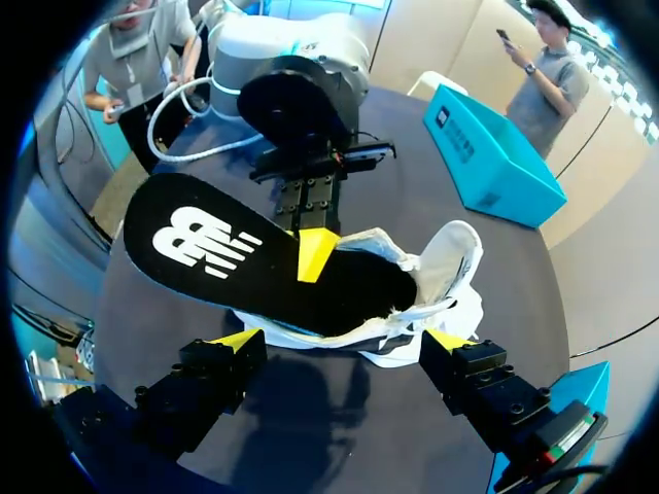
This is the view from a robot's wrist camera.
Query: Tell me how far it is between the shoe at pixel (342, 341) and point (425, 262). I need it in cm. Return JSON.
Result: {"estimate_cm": 9.0}
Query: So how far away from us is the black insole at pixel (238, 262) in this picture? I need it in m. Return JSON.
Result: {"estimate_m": 0.103}
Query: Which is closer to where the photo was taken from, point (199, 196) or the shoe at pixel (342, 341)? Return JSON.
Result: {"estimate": "point (199, 196)"}
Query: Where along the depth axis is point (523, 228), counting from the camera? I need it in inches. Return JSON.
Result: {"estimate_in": 16.1}
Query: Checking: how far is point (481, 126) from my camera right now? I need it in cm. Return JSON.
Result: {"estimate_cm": 30.9}
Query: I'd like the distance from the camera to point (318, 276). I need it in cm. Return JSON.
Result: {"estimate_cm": 15.4}
